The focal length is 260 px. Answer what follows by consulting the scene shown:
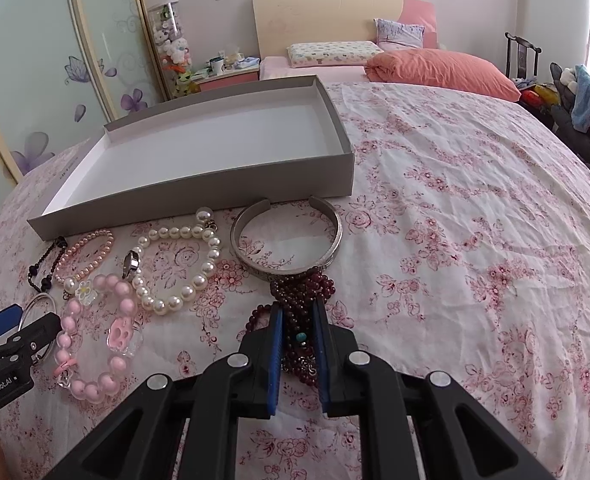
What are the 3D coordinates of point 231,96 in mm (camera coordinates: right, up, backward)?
(-83, 186, -301)

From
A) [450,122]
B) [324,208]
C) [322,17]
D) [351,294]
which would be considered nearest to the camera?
[351,294]

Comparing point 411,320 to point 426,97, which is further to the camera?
point 426,97

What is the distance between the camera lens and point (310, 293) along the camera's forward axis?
127 millimetres

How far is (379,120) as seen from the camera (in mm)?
260

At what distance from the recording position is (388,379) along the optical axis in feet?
0.210

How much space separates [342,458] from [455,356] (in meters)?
0.071

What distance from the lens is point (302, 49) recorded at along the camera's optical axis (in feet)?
4.804

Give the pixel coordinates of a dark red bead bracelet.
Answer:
[303,281]

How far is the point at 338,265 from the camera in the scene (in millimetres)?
145

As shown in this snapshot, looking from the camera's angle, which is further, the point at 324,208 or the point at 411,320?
the point at 324,208

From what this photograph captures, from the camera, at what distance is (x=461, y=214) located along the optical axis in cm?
16.0

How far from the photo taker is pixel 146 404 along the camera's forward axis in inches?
2.07

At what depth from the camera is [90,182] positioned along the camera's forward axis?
24.8 centimetres

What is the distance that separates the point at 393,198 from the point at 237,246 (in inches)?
4.37

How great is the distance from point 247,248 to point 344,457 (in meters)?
0.126

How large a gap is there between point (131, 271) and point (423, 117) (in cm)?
33.0

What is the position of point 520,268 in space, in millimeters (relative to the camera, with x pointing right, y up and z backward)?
(147, -18, -125)
